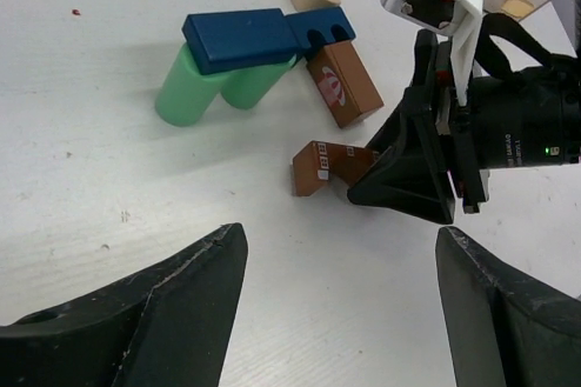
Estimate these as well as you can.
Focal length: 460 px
Suppose someone exchanges the positions of the brown block seen at 336,69 and the blue block seen at 245,38; where would the brown block seen at 336,69 sit relative to the blue block seen at 245,38 in the photo, left or right? Answer in JSON.
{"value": "left"}
To touch the blue block seen at 245,38 and then the brown block seen at 336,69, should the gripper travel to the right or left? Answer in JSON.
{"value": "right"}
